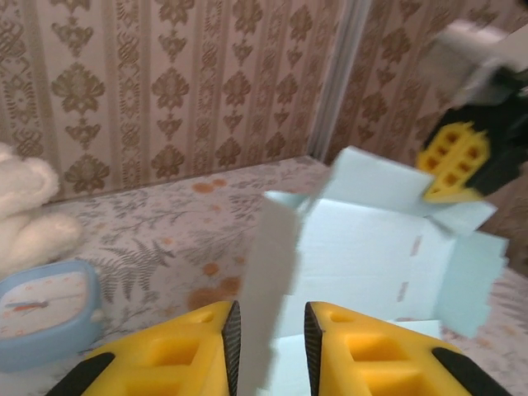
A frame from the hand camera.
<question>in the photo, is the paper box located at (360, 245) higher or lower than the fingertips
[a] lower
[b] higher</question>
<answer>b</answer>
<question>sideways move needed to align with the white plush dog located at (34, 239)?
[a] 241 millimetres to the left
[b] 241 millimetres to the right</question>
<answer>a</answer>
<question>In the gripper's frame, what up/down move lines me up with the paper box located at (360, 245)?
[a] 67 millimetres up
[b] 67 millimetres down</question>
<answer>b</answer>
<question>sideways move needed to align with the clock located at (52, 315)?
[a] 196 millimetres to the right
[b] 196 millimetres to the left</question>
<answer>b</answer>
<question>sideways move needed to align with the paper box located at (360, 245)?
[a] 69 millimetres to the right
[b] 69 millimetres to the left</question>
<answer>a</answer>
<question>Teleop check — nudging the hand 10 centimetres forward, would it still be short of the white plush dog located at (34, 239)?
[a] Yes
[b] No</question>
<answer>a</answer>
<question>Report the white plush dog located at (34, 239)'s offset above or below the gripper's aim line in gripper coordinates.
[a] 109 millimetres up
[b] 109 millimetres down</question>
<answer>b</answer>
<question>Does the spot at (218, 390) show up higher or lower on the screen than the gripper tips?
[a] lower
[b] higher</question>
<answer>a</answer>
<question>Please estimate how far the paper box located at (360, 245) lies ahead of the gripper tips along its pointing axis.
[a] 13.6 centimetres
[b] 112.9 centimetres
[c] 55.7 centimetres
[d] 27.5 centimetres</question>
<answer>a</answer>
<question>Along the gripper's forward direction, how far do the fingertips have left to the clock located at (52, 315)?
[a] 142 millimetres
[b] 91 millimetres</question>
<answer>a</answer>
